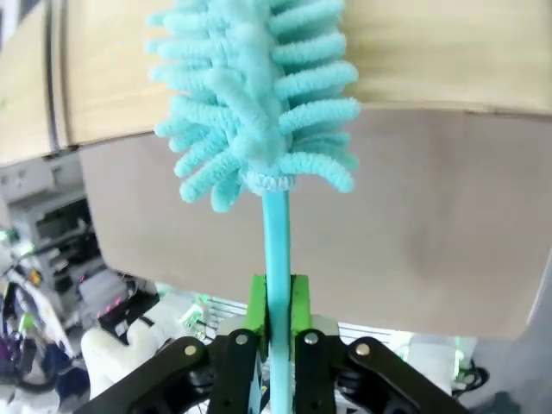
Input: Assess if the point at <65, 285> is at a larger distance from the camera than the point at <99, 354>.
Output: yes
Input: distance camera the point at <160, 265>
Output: It's 0.807 meters away.
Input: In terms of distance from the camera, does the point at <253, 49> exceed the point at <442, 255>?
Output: no
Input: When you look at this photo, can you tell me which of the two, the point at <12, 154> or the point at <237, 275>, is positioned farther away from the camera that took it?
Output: The point at <237, 275> is the farther one.
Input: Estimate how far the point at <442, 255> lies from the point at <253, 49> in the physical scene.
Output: About 0.505 meters.
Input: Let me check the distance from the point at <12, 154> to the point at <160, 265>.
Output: About 0.507 meters, straight-line.
